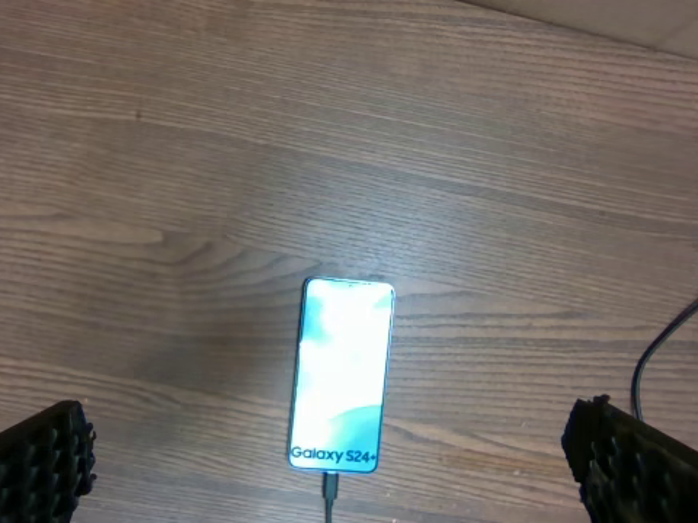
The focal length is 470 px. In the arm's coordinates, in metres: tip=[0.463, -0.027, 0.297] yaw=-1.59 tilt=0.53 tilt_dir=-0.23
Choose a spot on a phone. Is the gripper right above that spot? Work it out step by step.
Phone: at (346, 313)
Where the gripper would land: (275, 323)
Gap right in the picture ≈ 0.058 m
Gap up in the picture ≈ 0.009 m
Picture right, in the arm's axes = (cos(yaw), sin(yaw)) = (cos(-1.59), sin(-1.59)) = (-0.019, -1.000)
Picture up, in the arm's axes = (-sin(yaw), cos(yaw)) = (1.000, -0.019)
Move = gap right * picture right + gap up * picture up = 0.058 * (-0.019, -1.000) + 0.009 * (1.000, -0.019) = (0.008, -0.058) m
Goal = tip + move = (0.463, -0.027) + (0.008, -0.058) = (0.471, -0.085) m
Length of the move = sqrt(0.008^2 + (-0.058)^2) = 0.059 m
Lined up (within 0.02 m)? 0.059 >= 0.02, so no
